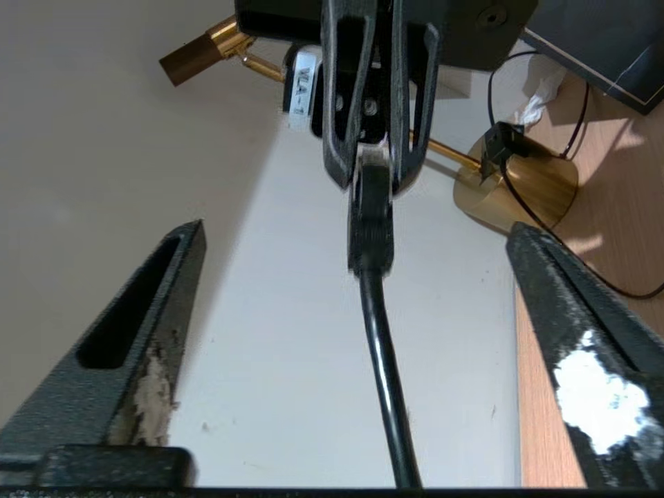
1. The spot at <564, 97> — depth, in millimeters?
Estimated at 612 mm.
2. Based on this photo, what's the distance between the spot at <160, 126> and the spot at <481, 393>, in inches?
I get 18.0 in.
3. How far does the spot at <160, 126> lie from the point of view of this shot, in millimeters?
475 mm or so.
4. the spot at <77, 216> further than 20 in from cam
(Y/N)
N
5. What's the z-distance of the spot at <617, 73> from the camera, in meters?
Depth: 0.458 m.
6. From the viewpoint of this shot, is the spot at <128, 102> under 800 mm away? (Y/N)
Y
